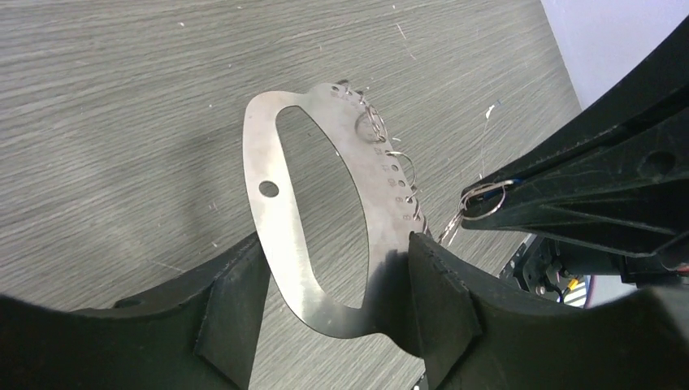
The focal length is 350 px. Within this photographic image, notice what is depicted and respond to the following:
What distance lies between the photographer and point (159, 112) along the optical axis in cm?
19.8

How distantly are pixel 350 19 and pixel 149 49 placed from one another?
168mm

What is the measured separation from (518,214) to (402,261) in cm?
5.6

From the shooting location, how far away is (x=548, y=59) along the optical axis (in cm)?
54.2

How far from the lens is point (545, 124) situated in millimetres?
496

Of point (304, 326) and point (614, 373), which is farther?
point (304, 326)

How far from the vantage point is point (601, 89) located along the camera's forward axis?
1.888 ft

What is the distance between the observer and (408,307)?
139 millimetres

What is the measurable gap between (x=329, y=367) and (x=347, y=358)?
0.050 ft

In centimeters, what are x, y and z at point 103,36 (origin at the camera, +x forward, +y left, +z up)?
(18.8, 13.0, 8.7)

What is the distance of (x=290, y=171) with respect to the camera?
24.2cm

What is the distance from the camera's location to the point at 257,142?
0.149m

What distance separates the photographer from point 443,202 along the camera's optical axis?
333 millimetres

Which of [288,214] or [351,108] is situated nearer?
[288,214]

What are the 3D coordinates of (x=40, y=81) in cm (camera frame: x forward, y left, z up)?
(16.9, 14.8, 5.6)

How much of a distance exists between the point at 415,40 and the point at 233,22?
189mm

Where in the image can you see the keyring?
[279,223]

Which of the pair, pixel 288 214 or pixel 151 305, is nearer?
pixel 151 305
